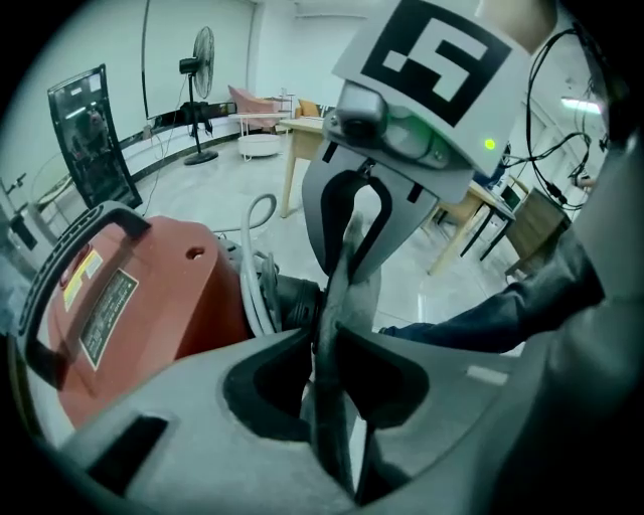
[request] Depth to pixel x=408, y=303, please.
1) 14.0 cm
2) 58.1 cm
3) 28.5 cm
[reply] 2)
[request] distance pixel x=307, y=144 and pixel x=296, y=222
1) 39.4 cm
2) 57.6 cm
[reply] 1)
[request] Calculate the distance from pixel x=314, y=134 to pixel x=213, y=204.
1) 37.1 cm
2) 9.3 cm
3) 74.3 cm
4) 18.6 cm
[reply] 3)
[request] how much behind pixel x=314, y=134 is pixel x=213, y=204
1) 14.4 cm
2) 34.9 cm
3) 54.3 cm
4) 22.5 cm
[reply] 2)
[request] Is pixel x=307, y=144 in front of pixel x=296, y=222, as seen from the camera?
1) No
2) Yes
[reply] 2)
[request] Between pixel x=408, y=303 and pixel x=437, y=275, how far is it?
1) 298.5 cm
2) 30.1 cm
3) 138.9 cm
4) 64.6 cm
[reply] 2)
